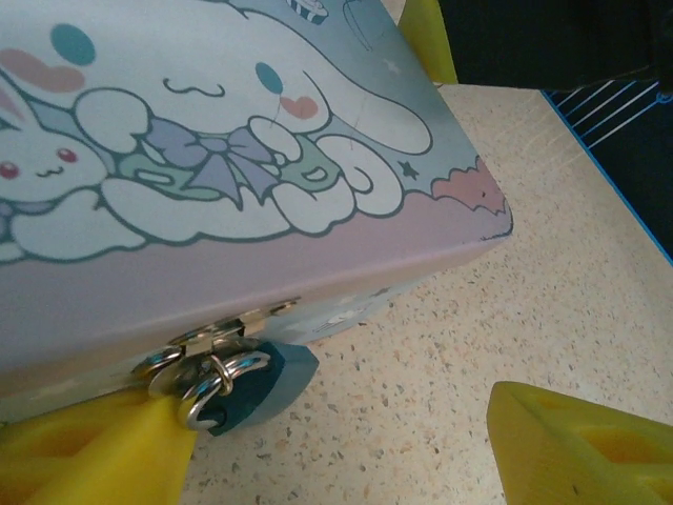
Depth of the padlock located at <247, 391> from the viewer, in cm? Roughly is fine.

9 cm

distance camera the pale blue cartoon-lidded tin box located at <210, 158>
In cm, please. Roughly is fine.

6 cm

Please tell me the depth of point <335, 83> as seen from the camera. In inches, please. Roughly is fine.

4 in

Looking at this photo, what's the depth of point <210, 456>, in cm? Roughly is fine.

11 cm

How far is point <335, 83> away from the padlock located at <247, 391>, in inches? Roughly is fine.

3 in

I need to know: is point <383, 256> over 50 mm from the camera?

yes

